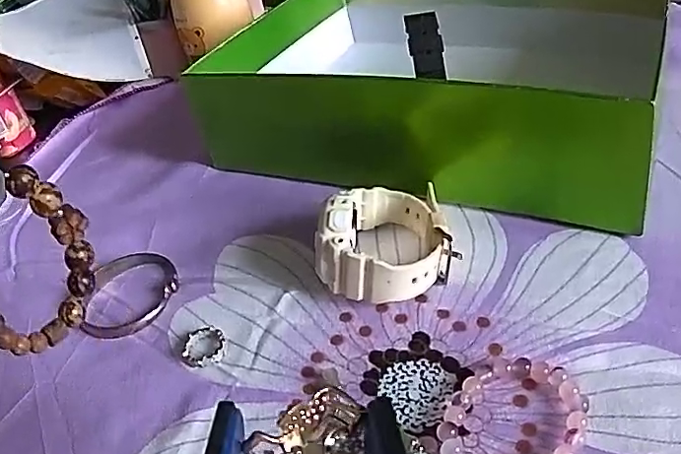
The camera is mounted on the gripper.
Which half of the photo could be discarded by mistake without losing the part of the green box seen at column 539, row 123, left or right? Left.
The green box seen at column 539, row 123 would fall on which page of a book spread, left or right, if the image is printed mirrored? Left.
